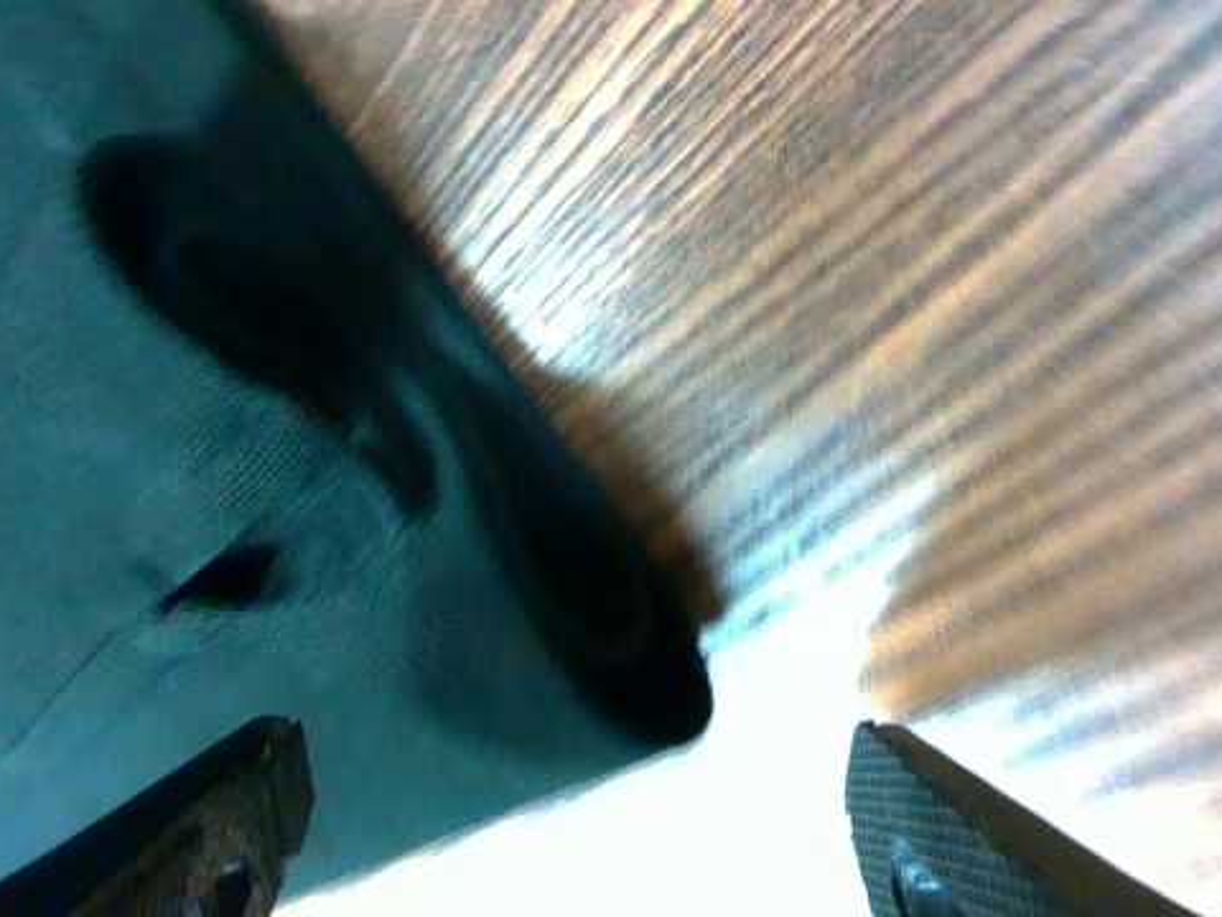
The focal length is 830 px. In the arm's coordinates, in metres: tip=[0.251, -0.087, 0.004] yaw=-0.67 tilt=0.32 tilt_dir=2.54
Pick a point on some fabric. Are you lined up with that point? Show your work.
Fabric: pixel (34, 457)
Where the gripper would land: (607, 690)
Error right in the image ~ -0.094 m
Error up in the image ~ 0.016 m
Image right, in the arm's axes = (cos(yaw), sin(yaw)) = (cos(-0.67), sin(-0.67)) = (0.784, -0.621)
Image up, in the arm's axes = (-sin(yaw), cos(yaw)) = (0.621, 0.784)
Move = error right * image right + error up * image up = -0.094 * (0.784, -0.621) + 0.016 * (0.621, 0.784) = (-0.064, 0.071) m
Goal = tip + move = (0.251, -0.087) + (-0.064, 0.071) = (0.187, -0.016) m
Distance to move = sqrt((-0.064)**2 + 0.071**2) = 0.096 m
Lined up (within 0.02 m)? 0.096 >= 0.02, so no
